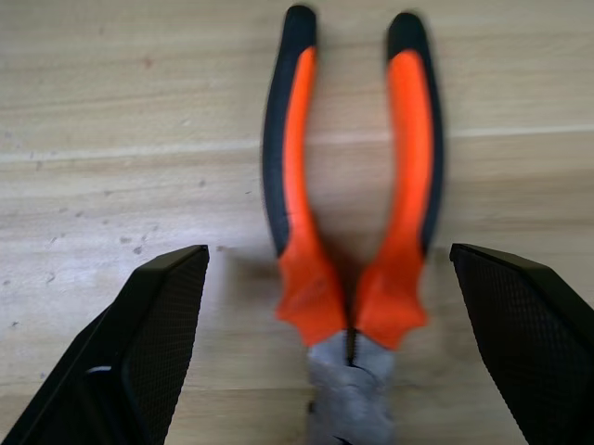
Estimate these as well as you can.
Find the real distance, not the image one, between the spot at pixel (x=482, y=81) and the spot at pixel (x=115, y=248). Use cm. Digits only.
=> 13.6
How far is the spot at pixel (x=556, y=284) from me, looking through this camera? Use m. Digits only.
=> 0.070
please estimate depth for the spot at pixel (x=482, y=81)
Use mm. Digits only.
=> 123
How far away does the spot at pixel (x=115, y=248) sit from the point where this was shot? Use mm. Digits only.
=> 122
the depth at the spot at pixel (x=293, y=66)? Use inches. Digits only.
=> 4.4
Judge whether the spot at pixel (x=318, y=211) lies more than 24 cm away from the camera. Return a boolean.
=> false
